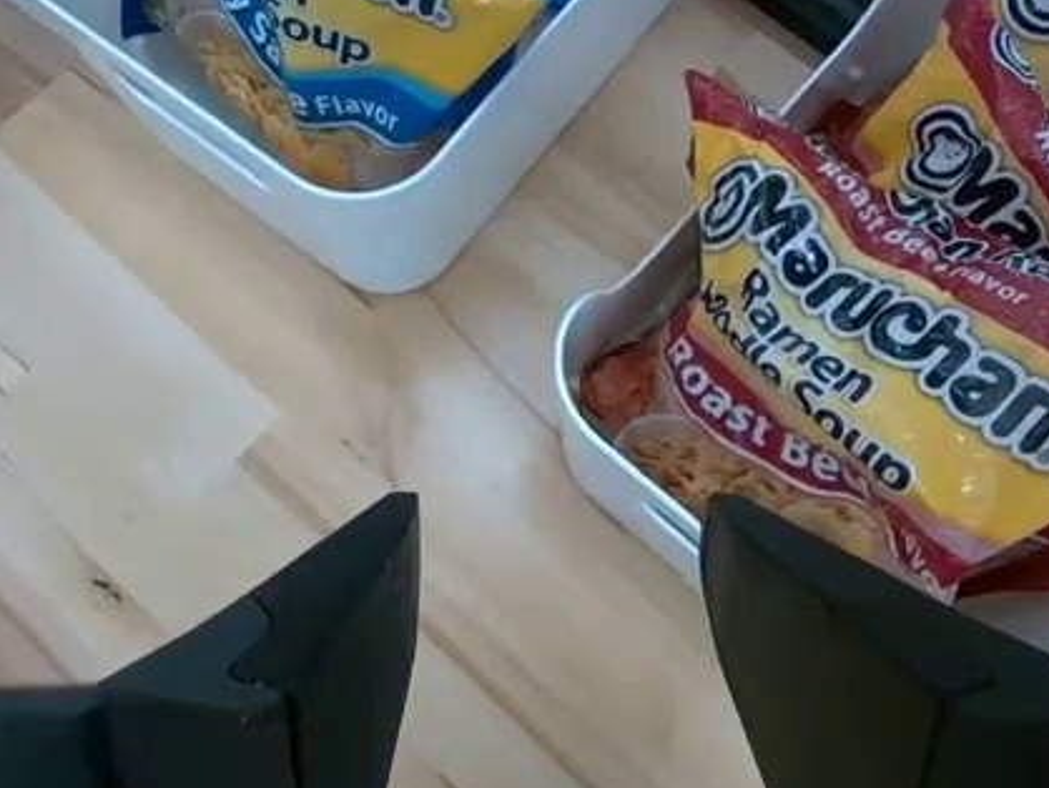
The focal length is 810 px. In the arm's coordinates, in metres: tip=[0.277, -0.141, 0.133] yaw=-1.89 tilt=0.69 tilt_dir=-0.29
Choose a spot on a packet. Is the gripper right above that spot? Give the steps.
Packet: at (347, 33)
Going straight down, the gripper lands at: (537, 607)
Offset right in the picture ≈ -0.046 m
Offset up in the picture ≈ 0.125 m
Picture right, in the arm's axes = (cos(yaw), sin(yaw)) = (cos(-1.89), sin(-1.89)) = (-0.314, -0.949)
Picture up, in the arm's axes = (-sin(yaw), cos(yaw)) = (0.949, -0.314)
Move = offset right · picture right + offset up · picture up = -0.046 · (-0.314, -0.949) + 0.125 · (0.949, -0.314) = (0.133, 0.004) m
Target = tip + move = (0.277, -0.141) + (0.133, 0.004) = (0.410, -0.137) m
Length of the move = √(0.133² + 0.004²) = 0.133 m
Lined up (within 0.02 m)? 0.133 ≥ 0.02, so no
